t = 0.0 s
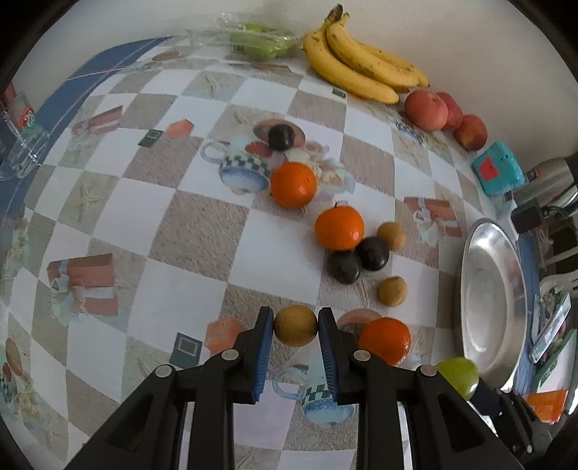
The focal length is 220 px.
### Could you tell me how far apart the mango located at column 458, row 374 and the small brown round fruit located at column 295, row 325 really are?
112 millimetres

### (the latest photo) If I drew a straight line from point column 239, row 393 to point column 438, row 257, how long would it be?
232 millimetres

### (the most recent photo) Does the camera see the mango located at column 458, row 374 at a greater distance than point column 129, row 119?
no

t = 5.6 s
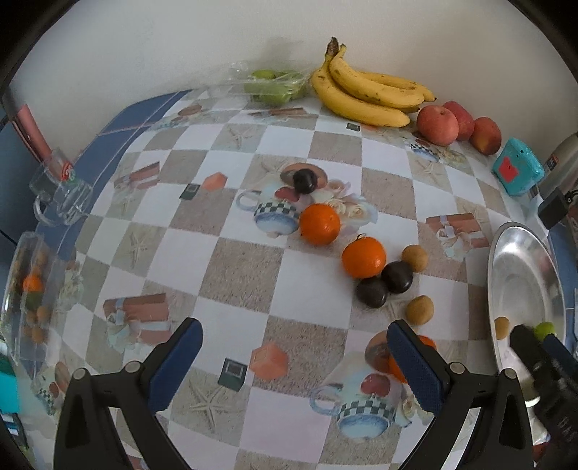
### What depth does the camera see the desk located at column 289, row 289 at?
188 millimetres

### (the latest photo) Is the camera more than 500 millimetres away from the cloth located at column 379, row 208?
no

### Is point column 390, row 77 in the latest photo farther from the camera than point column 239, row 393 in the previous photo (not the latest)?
yes

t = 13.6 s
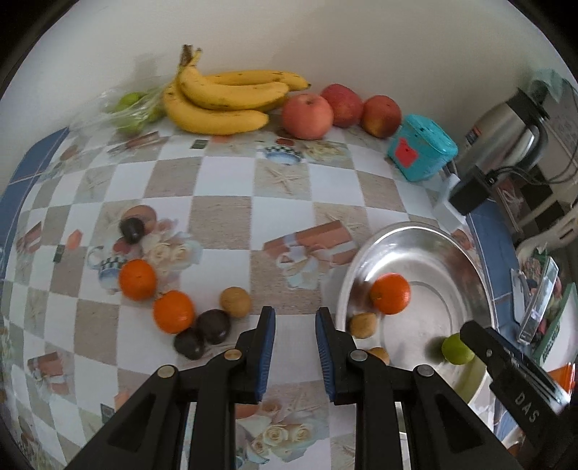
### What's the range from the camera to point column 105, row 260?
178 millimetres

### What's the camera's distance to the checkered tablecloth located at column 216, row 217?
218 millimetres

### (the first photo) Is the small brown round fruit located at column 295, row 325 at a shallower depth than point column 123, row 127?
yes

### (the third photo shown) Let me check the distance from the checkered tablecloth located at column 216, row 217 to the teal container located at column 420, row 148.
283 millimetres

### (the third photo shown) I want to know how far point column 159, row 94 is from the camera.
223 millimetres

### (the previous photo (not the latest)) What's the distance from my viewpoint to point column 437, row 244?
204 millimetres

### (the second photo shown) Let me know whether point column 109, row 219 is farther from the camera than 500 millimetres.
no

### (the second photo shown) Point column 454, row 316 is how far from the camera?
172 millimetres

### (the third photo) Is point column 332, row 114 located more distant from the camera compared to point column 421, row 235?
yes

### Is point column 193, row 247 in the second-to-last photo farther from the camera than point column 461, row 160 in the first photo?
no

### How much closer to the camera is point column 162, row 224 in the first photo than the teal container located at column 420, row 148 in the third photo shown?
96 millimetres

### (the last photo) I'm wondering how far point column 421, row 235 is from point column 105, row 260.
359 millimetres

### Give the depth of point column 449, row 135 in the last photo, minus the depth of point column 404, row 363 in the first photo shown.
230 millimetres

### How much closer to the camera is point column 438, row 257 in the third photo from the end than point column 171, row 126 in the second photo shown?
97 millimetres

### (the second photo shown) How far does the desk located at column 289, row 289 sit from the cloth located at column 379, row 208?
129 millimetres

